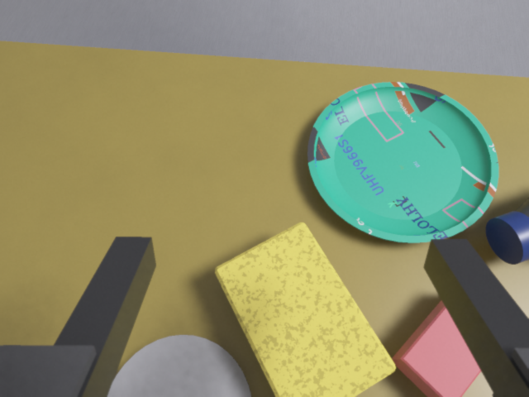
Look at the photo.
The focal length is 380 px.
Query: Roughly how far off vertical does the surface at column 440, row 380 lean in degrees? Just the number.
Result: 90
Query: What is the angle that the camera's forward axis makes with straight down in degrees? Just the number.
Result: 25
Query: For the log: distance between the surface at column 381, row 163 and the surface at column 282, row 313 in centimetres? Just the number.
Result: 13.8
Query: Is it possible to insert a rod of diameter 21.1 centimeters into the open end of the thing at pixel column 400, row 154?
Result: Nope
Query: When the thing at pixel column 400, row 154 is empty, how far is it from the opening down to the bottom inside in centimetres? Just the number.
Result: 1.1
